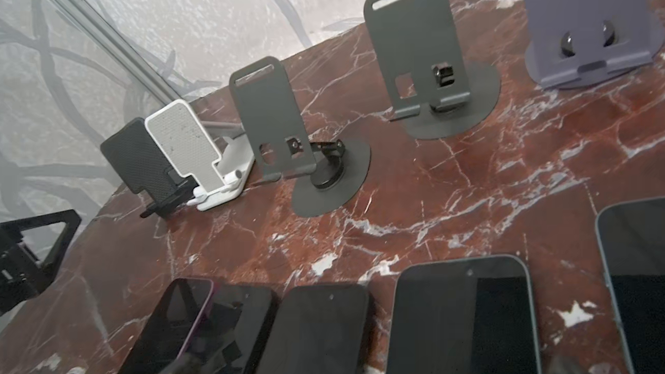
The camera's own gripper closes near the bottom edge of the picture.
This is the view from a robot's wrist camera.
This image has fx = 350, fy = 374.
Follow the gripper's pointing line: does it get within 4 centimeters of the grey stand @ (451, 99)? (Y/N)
N.
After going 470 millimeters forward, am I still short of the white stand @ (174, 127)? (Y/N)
N.
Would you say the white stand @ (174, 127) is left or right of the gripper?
Left.
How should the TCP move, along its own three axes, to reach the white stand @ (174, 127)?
Left: 194 millimeters, then down: 32 millimeters, then forward: 277 millimeters.
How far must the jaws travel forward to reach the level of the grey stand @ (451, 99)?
176 millimeters.
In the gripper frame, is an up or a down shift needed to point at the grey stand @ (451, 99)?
Up.
